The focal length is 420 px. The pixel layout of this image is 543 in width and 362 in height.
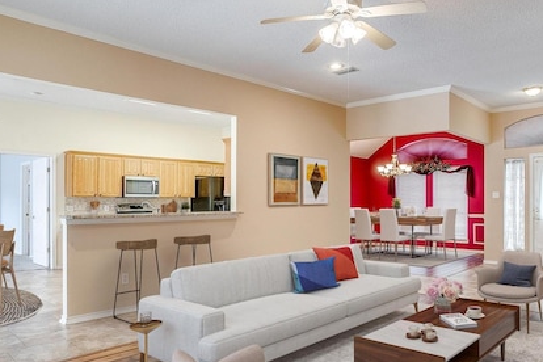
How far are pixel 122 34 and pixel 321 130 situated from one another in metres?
3.56

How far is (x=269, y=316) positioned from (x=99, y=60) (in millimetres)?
3210

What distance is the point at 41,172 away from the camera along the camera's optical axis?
8.33m

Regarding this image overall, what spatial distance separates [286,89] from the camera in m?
6.47

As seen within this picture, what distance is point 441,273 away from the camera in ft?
23.7

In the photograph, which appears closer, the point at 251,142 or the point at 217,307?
the point at 217,307

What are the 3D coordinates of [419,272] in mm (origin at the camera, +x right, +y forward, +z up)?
(2649, 7418, -1639)

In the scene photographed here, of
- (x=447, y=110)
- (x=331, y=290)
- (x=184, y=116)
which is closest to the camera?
(x=331, y=290)

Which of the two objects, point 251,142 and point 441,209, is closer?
point 251,142

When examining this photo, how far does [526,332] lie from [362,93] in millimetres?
4167

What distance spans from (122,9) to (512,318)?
13.8ft

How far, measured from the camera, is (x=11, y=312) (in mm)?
4749

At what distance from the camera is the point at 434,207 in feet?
35.3

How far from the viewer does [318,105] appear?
702cm

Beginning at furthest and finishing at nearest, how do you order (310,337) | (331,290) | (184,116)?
(184,116), (331,290), (310,337)

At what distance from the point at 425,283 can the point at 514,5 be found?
12.9 ft

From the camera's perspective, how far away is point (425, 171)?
11.0m

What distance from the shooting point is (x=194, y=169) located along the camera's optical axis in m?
9.31

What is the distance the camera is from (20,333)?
4015 millimetres

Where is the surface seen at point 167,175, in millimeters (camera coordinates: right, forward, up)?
(-2153, 8890, 108)

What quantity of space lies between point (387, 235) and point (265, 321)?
7179 mm

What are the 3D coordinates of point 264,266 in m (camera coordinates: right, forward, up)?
(-0.06, 3.88, -0.80)

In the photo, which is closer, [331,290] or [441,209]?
[331,290]
